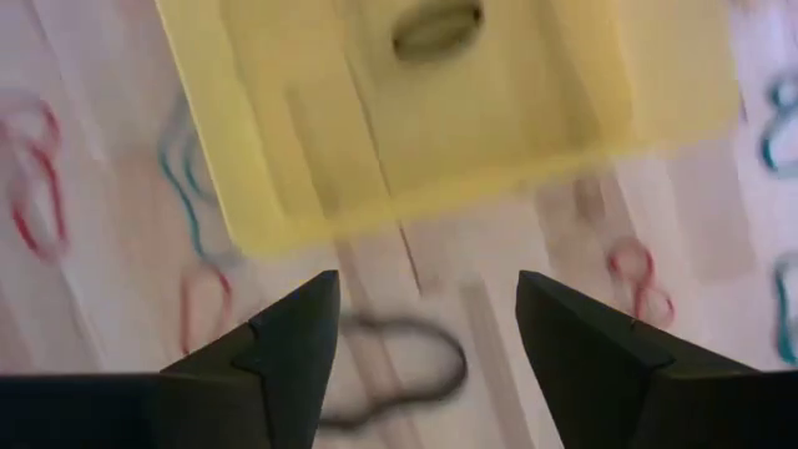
Where does the yellow tray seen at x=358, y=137 sit laterally compared with the fingertips? I need it in mm. No need to be exact. Count right as positive. -35
How far forward of the tool tip is the yellow tray, along the tool axis? I need it in mm. No need to be exact. 163
